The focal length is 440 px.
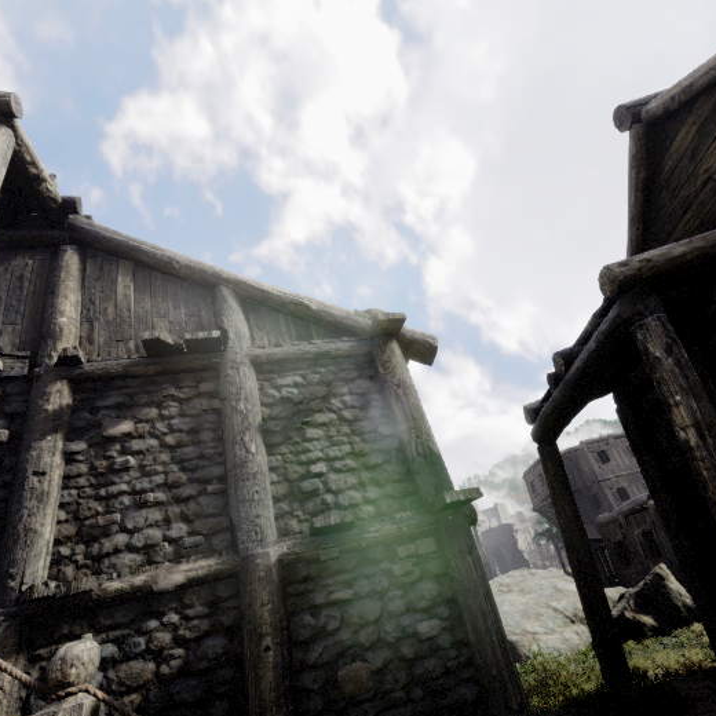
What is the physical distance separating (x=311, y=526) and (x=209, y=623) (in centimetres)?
142

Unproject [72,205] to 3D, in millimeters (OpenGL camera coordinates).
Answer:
(-4603, 2460, -7308)

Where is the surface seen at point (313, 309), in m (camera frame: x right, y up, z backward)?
(-0.74, 0.82, -7.44)

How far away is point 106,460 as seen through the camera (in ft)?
18.9

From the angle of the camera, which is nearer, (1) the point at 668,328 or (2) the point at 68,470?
(1) the point at 668,328

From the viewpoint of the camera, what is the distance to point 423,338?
292 inches

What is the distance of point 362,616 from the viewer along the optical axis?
5.10m

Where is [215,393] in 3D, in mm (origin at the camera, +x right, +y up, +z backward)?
(-2050, -506, -6482)

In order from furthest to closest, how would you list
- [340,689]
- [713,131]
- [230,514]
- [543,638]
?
[543,638] → [713,131] → [230,514] → [340,689]

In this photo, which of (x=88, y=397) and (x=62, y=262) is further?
(x=62, y=262)

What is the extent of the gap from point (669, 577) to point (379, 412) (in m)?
10.5

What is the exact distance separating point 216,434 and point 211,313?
2.14m

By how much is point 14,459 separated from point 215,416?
2337 millimetres

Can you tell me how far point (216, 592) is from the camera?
16.6ft

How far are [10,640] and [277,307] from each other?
5.10 metres

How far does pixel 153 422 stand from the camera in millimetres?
6134

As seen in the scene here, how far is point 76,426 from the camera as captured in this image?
595cm

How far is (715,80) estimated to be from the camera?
5.70 m

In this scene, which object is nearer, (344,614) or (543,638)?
(344,614)

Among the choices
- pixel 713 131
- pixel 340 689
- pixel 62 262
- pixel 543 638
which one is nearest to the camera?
pixel 340 689

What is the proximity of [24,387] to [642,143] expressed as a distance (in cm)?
1006

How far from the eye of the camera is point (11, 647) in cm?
452

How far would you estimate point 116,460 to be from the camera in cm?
574
